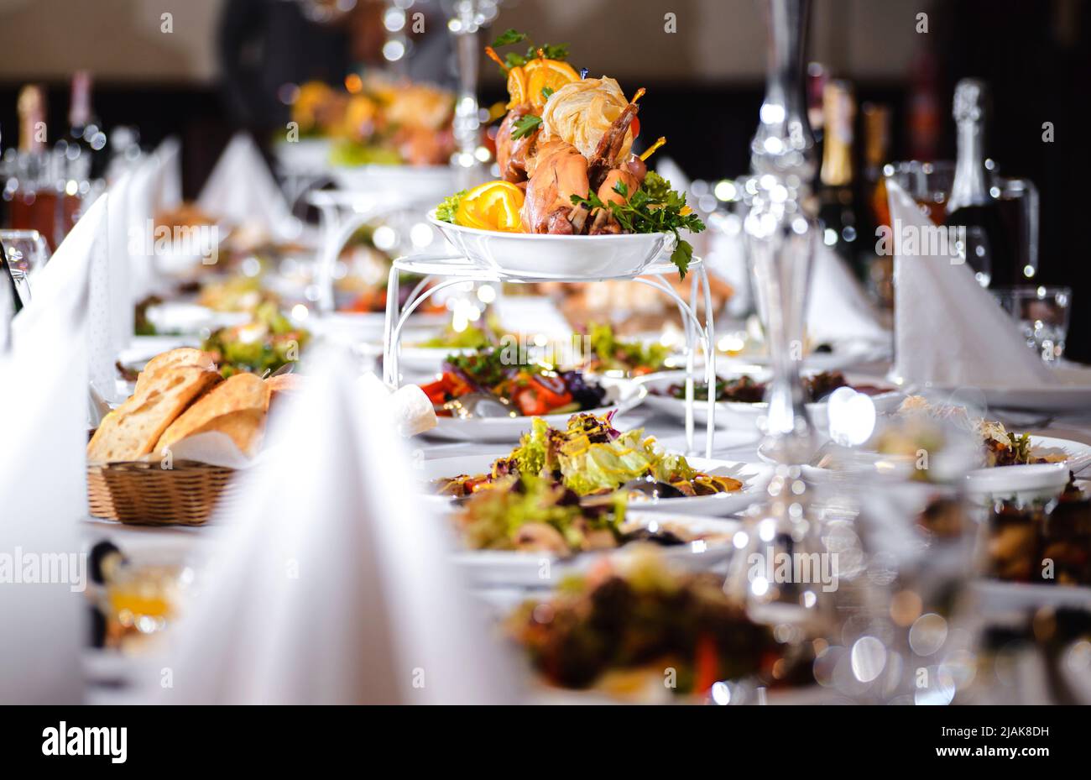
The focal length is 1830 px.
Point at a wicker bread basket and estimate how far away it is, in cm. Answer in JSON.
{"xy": [157, 492], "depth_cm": 141.2}
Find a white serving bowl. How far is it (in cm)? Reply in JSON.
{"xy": [556, 251], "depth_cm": 150.4}
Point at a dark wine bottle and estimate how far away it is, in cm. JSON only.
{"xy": [977, 194], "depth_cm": 220.2}
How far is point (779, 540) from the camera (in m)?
1.291
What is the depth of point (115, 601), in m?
1.222
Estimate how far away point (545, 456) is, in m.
1.502
